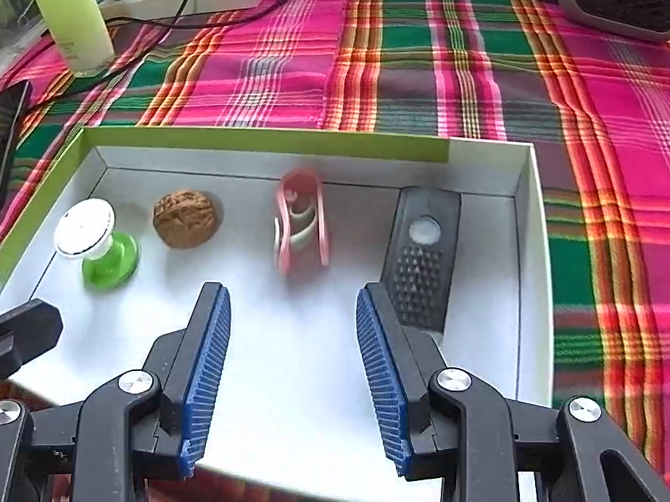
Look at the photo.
(1) Which side of the pink clip at [302, 190] would I tap, right or left as seen in the image, to move it closer to the walnut at [185, 219]?
Solution: right
(2) If a sheet slid horizontally across the camera's lens and covered the pink clip at [302, 190] before the walnut at [185, 219], which side did it come in from, right or left?
Solution: right
